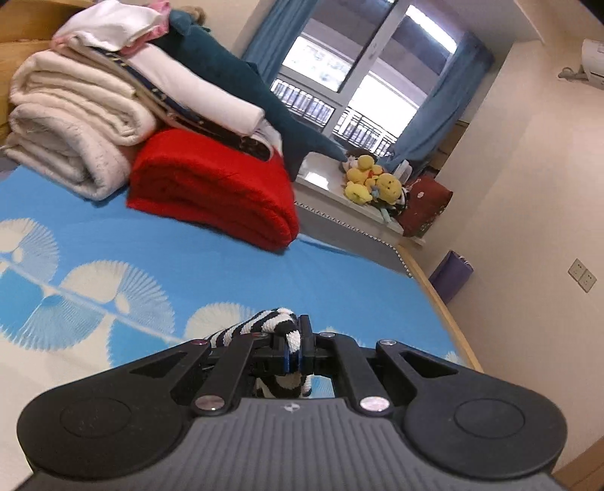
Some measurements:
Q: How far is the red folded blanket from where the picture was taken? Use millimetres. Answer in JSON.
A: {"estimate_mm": 771}
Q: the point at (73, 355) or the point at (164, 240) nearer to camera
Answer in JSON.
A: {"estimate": "point at (73, 355)"}
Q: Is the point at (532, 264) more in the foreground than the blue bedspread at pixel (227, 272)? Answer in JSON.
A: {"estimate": false}
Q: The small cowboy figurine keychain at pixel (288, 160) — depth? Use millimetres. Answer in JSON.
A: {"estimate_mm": null}
